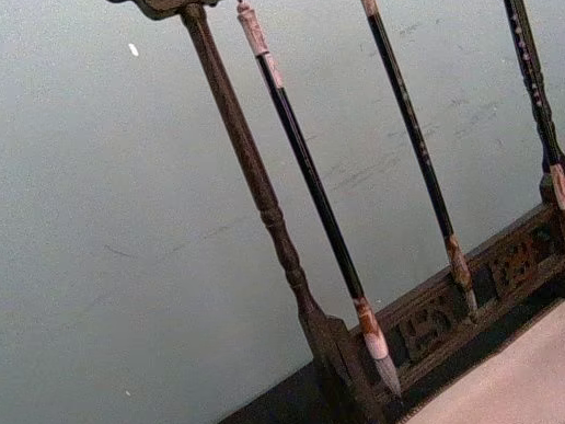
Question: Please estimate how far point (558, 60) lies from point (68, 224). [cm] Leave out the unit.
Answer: 63.4

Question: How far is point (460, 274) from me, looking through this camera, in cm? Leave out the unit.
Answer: 31.2

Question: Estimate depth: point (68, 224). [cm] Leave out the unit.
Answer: 36.7

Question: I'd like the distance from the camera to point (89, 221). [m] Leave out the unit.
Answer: 0.373

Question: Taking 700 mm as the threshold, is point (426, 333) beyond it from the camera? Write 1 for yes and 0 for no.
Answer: 0

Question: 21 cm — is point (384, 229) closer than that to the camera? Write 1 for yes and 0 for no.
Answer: 0

